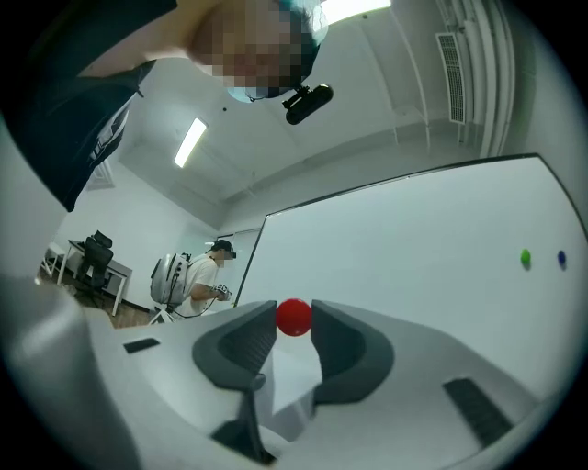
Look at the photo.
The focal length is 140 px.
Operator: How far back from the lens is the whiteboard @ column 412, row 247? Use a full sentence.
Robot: Relative to the camera, the whiteboard @ column 412, row 247 sits at a depth of 0.8 ft.
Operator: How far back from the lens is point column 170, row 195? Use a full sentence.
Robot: Relative to the camera, point column 170, row 195 sits at a depth of 7.6 ft.
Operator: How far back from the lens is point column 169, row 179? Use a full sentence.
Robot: Relative to the camera, point column 169, row 179 sits at a depth of 7.4 ft.
